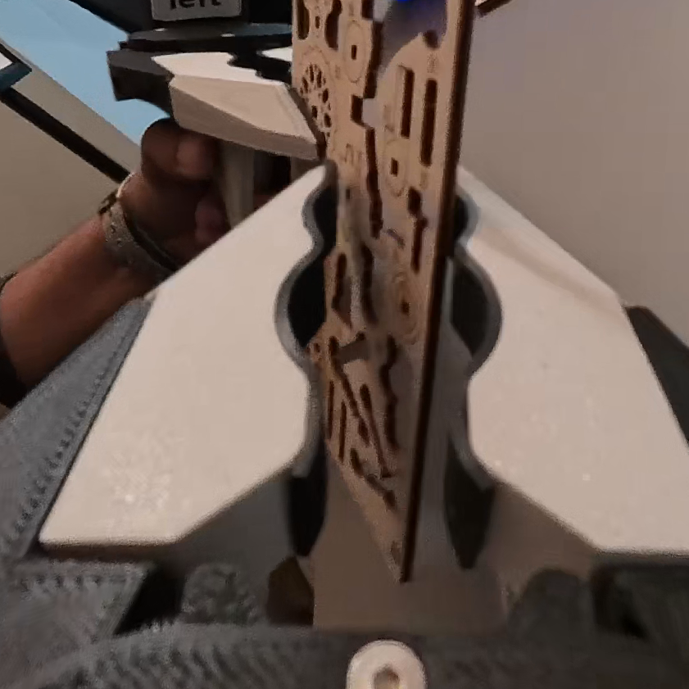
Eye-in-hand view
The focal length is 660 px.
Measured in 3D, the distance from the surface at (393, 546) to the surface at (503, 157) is 19.6 cm.
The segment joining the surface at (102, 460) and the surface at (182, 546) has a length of 1.5 cm.
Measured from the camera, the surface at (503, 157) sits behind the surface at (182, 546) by 21.7 cm.
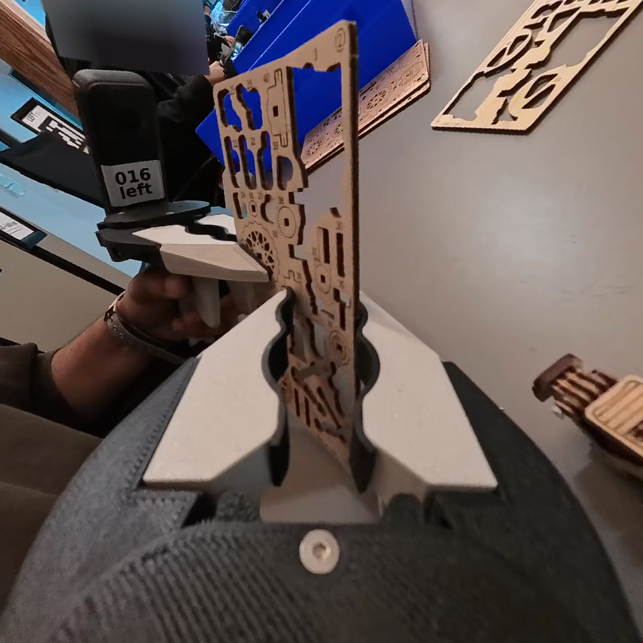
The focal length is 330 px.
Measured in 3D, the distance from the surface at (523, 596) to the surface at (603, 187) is 18.4 cm.
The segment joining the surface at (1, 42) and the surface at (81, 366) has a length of 181.5 cm.
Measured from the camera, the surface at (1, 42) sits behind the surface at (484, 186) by 110.1 cm.
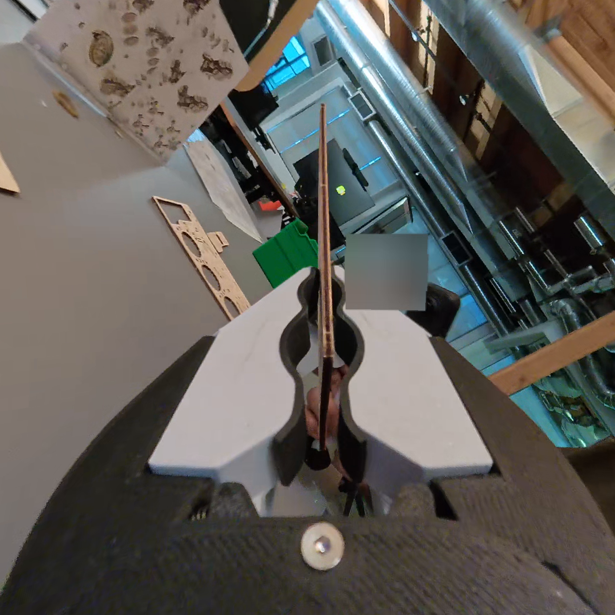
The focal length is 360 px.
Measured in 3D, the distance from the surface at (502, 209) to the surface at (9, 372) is 536.1 cm.
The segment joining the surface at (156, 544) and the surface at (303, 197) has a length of 398.1 cm.
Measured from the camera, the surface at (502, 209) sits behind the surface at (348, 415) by 450.6 cm.
